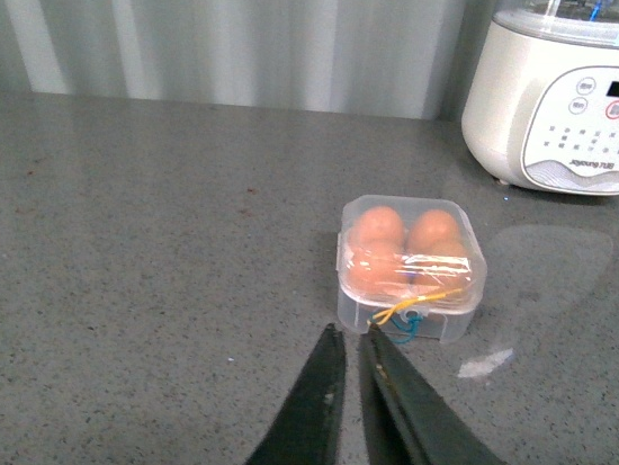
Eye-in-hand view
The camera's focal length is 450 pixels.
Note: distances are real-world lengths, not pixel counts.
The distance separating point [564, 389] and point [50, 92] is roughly 32 in.
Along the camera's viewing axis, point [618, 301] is 14 in out.
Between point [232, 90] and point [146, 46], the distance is 6 in.
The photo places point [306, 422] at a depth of 3 in.
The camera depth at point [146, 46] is 27 in.
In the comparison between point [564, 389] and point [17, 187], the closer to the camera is point [564, 389].
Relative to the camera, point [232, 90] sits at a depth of 28 in.
